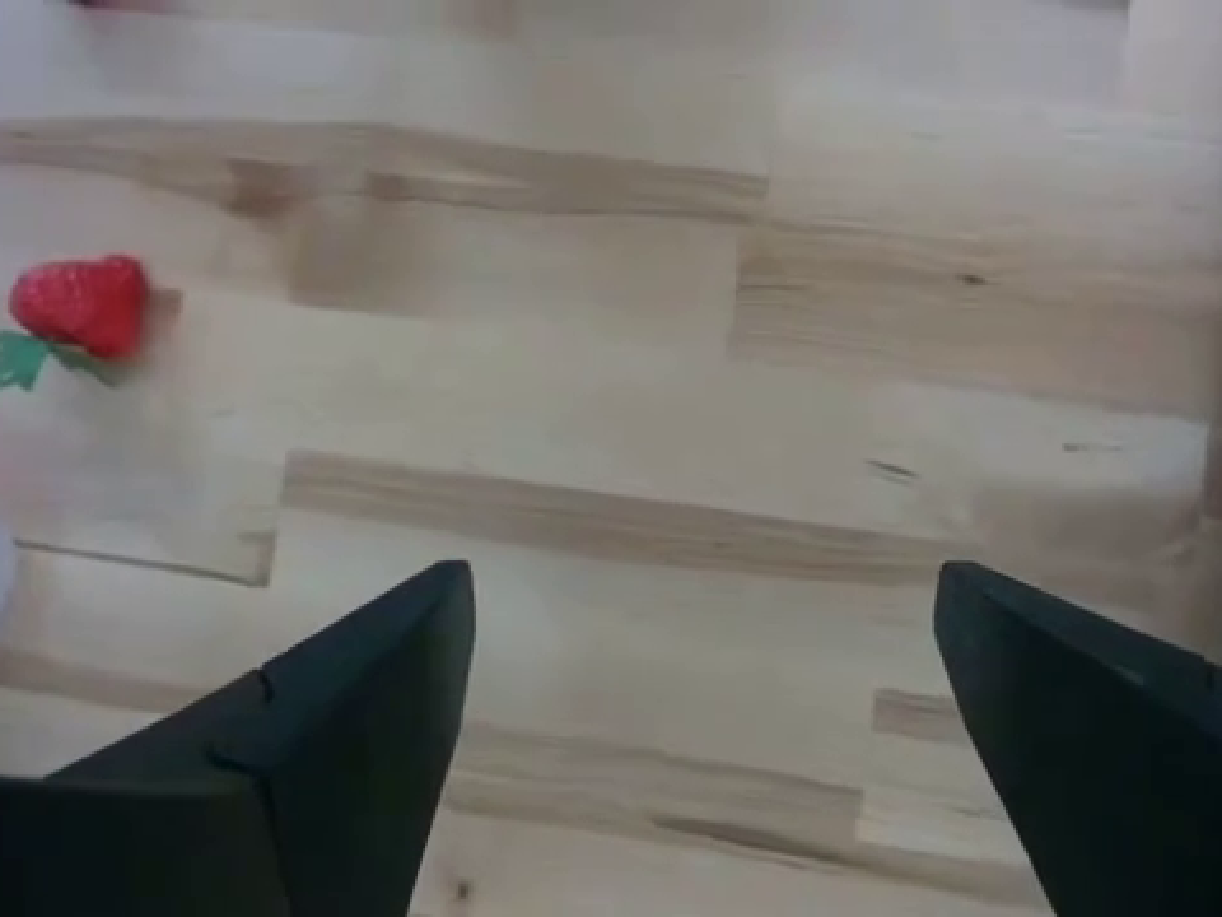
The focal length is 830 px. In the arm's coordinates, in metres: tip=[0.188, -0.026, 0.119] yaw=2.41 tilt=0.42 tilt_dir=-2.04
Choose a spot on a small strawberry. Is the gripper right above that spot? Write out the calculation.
Small strawberry: pixel (75, 296)
Where the gripper would land: (738, 539)
Gap right in the image ≈ -0.191 m
Gap up in the image ≈ 0.069 m
Image right, in the arm's axes = (cos(yaw), sin(yaw)) = (cos(2.41), sin(2.41)) = (-0.744, 0.668)
Image up, in the arm's axes = (-sin(yaw), cos(yaw)) = (-0.668, -0.744)
Move = gap right · image right + gap up · image up = -0.191 · (-0.744, 0.668) + 0.069 · (-0.668, -0.744) = (0.096, -0.179) m
Goal = tip + move = (0.188, -0.026) + (0.096, -0.179) = (0.284, -0.205) m
Distance to move = √(0.096² + (-0.179)²) = 0.203 m
Lined up (within 0.02 m)? 0.203 ≥ 0.02, so no
